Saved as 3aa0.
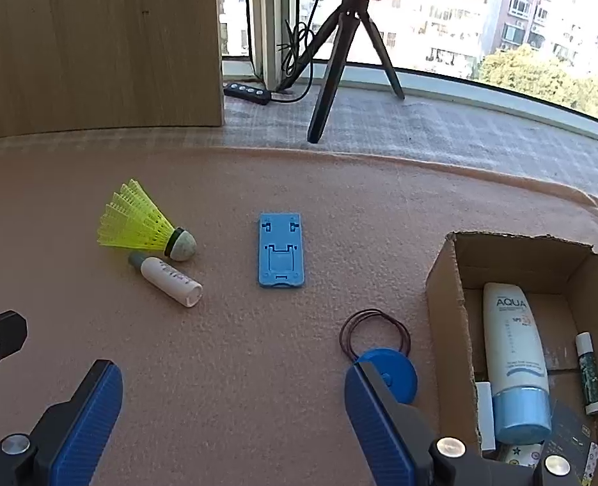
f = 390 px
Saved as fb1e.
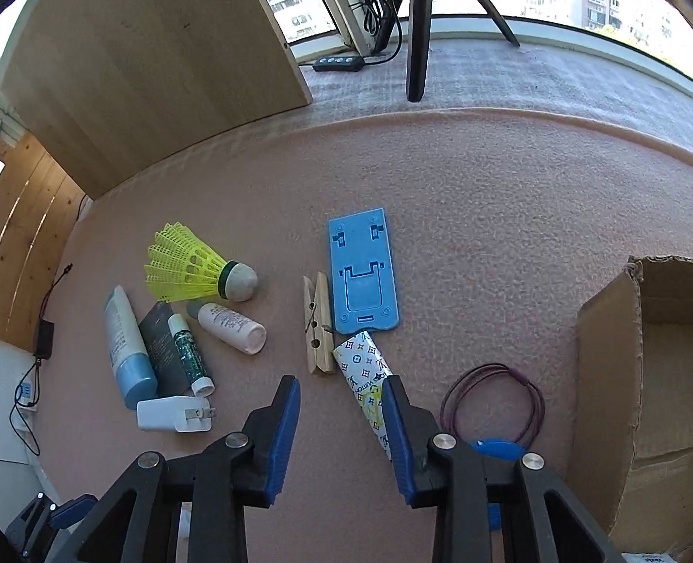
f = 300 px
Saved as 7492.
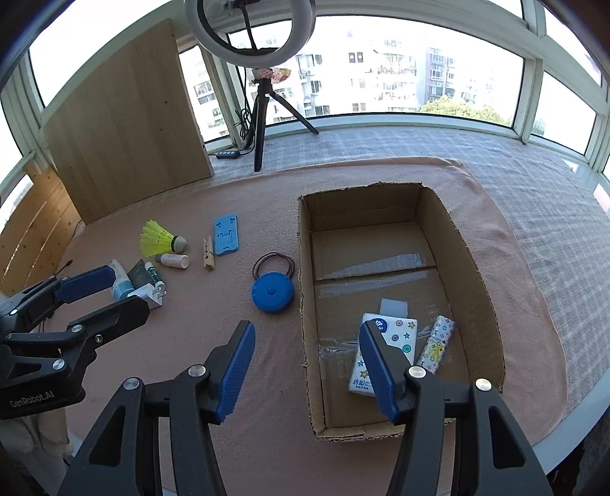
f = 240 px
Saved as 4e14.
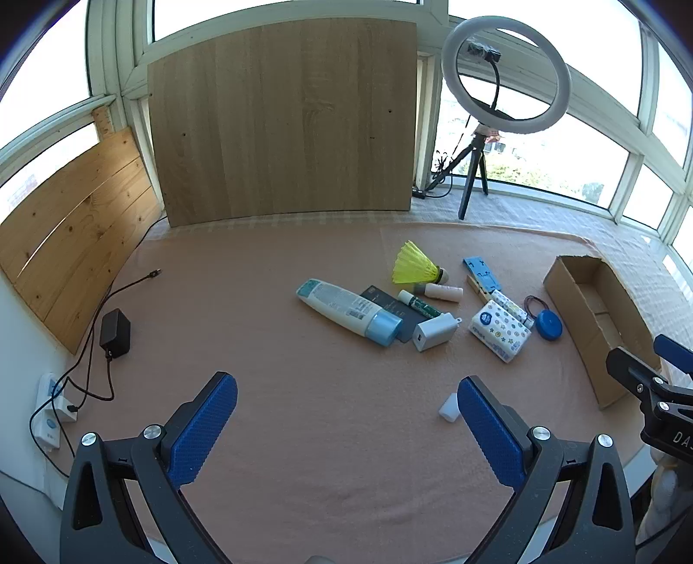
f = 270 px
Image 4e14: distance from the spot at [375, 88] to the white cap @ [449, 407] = 0.51 m
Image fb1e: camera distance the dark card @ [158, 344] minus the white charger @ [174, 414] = 0.07 m
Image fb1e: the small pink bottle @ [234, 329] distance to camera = 0.17 m
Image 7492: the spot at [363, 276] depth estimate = 0.27 m
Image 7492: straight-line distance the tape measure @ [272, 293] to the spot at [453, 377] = 0.22 m
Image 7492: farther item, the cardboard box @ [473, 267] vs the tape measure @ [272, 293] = the tape measure
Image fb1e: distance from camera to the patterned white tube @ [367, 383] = 0.15 m
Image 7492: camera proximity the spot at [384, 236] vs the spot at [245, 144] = the spot at [384, 236]
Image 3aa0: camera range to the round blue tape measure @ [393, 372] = 0.26 m
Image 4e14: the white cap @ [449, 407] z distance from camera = 0.25 m
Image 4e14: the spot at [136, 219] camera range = 0.47 m
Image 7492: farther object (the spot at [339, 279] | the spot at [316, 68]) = the spot at [316, 68]
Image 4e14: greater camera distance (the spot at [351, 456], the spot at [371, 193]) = the spot at [371, 193]
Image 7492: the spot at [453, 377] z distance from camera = 0.19 m
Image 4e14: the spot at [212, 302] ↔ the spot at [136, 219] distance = 0.37 m
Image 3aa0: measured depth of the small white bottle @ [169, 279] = 0.29 m
